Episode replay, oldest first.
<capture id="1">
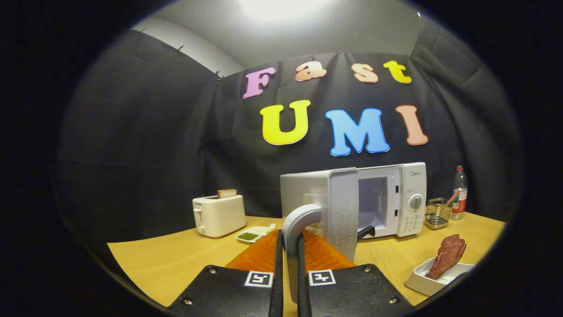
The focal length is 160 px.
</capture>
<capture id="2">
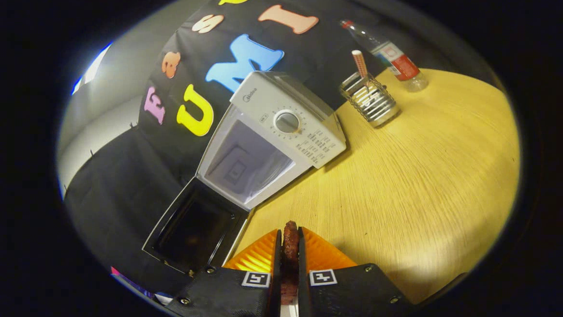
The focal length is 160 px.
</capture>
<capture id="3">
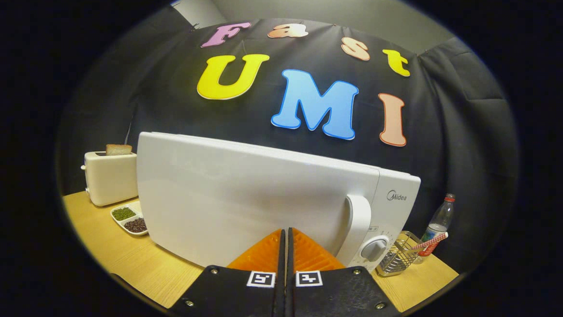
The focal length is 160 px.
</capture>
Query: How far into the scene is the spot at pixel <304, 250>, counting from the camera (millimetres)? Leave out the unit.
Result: 100
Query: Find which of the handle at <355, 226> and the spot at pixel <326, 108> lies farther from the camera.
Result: spot at pixel <326, 108>
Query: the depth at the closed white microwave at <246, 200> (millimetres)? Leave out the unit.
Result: 151
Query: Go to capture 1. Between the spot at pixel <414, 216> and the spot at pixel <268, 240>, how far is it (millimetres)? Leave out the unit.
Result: 407
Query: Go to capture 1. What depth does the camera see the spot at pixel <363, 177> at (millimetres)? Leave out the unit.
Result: 351
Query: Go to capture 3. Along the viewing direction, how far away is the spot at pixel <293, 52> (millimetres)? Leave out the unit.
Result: 613
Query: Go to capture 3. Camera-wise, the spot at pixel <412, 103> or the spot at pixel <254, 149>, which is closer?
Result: spot at pixel <254, 149>
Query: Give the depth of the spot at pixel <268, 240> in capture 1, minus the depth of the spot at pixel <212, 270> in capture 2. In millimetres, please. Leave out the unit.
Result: 57
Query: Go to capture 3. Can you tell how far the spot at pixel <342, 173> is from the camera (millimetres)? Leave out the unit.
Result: 142
